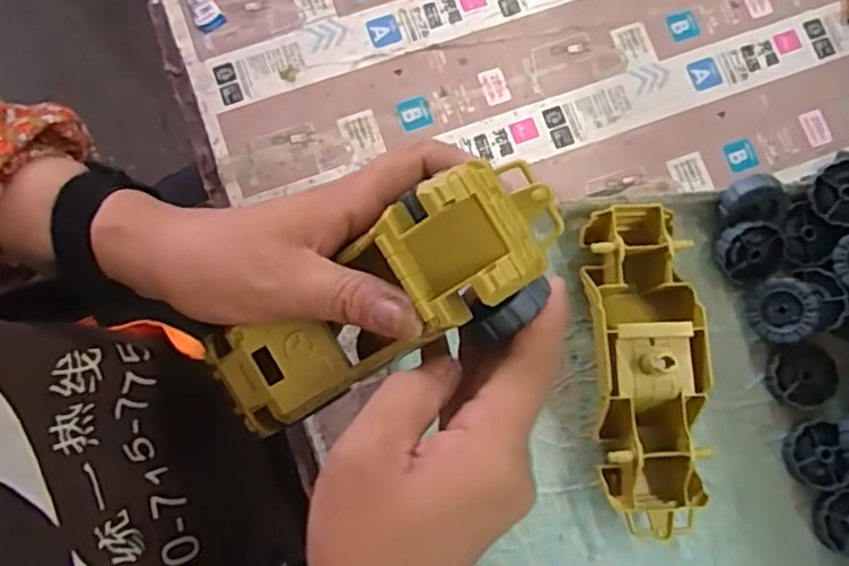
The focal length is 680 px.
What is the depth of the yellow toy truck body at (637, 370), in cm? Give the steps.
Endpoints: (633, 204), (667, 539)
True size: about 19.1 cm
Apparent size = sqrt((667 - 633)^2 + (539 - 204)^2) = 337 px
Distance = focal length * true size / apparent size = 680 * 19.1 / 337 = 38.5 cm
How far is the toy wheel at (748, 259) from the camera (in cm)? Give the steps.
Endpoints: (713, 255), (783, 255)
True size: about 4.2 cm
Apparent size = 783 - 713 = 70 px
Distance = focal length * true size / apparent size = 680 * 4.2 / 70 = 40.8 cm
